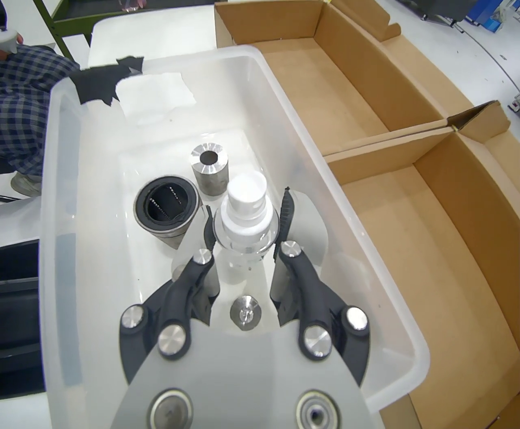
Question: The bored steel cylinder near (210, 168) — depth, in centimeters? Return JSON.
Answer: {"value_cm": 18.8}

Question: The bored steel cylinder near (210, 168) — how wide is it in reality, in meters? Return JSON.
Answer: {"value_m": 0.033}

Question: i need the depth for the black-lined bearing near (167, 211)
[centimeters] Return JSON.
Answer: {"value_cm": 19.2}

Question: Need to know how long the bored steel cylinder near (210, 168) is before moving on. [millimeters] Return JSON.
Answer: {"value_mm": 57}

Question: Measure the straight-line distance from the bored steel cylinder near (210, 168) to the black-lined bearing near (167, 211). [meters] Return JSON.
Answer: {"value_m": 0.060}

